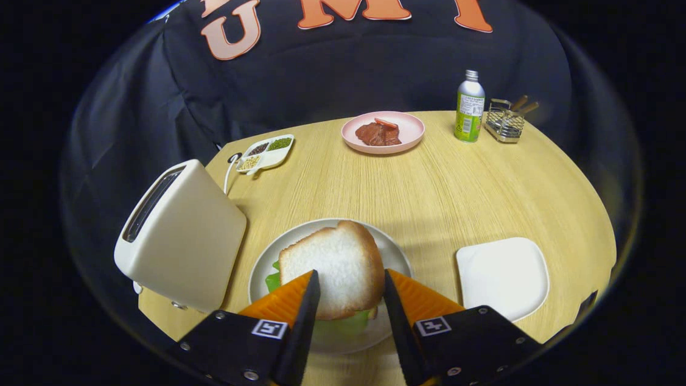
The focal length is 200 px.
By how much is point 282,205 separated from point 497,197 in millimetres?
389

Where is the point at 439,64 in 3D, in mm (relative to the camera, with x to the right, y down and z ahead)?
(317, -496, 472)

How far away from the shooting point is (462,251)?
218mm

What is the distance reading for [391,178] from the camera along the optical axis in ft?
1.184

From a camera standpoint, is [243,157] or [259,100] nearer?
[243,157]

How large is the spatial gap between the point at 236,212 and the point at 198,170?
4.21 inches

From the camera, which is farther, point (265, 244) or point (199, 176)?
point (265, 244)

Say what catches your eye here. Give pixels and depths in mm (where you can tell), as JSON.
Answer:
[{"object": "leafy greens", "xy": [344, 326]}, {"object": "wire holder", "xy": [504, 122]}, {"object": "white square tray", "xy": [503, 276], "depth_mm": 171}, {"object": "green bottle", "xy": [470, 108], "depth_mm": 330}, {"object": "cream toaster", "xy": [186, 233], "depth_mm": 188}, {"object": "round white plate", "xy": [296, 236]}]

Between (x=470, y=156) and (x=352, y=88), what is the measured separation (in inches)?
19.08

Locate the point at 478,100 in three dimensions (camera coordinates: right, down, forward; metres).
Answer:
(0.284, -0.227, 0.306)

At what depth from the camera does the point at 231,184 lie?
45.0 centimetres

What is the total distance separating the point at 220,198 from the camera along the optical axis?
0.868 feet

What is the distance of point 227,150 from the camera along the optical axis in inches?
25.04

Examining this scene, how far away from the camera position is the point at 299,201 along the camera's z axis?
0.361 m

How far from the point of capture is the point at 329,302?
0.435 ft

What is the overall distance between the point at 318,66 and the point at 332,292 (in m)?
0.739

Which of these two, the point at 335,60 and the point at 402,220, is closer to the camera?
the point at 402,220

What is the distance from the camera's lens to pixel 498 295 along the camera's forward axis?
15.4cm
